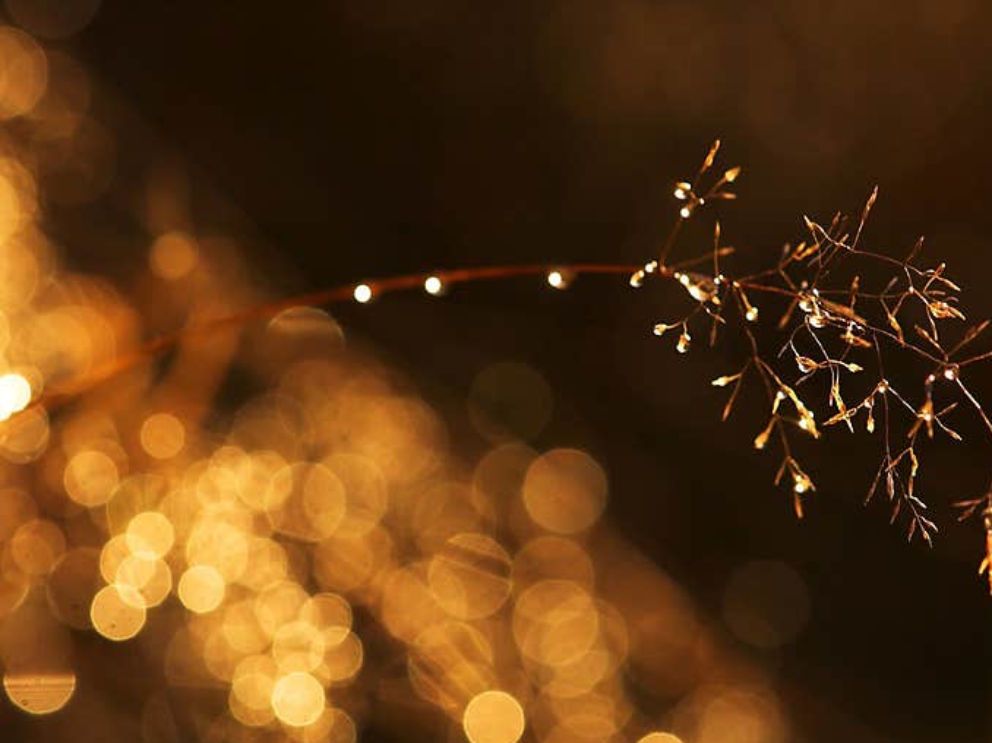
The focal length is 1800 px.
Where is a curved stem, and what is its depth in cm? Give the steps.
Location: (300, 302)
Opposite edges: (32, 402), (634, 266)
Apparent size = sqrt((634 - 32)^2 + (402 - 266)^2) = 617 px
Actual size: about 5.2 cm
Distance = focal length * actual size / apparent size = 1800 * 5.2 / 617 = 15.2 cm
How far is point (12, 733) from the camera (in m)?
0.217
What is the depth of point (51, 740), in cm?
22.0
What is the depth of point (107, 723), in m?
0.223
